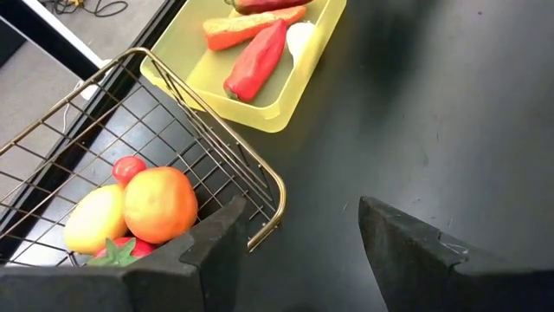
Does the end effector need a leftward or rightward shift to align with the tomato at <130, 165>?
left
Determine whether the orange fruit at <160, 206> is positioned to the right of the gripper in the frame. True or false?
false
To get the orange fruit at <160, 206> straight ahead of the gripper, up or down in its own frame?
down
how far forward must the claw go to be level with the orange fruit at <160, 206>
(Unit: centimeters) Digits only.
13.1
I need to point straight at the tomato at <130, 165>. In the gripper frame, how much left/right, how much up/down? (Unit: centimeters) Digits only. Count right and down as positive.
[-17.0, 5.3]
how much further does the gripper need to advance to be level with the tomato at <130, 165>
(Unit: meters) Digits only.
0.181
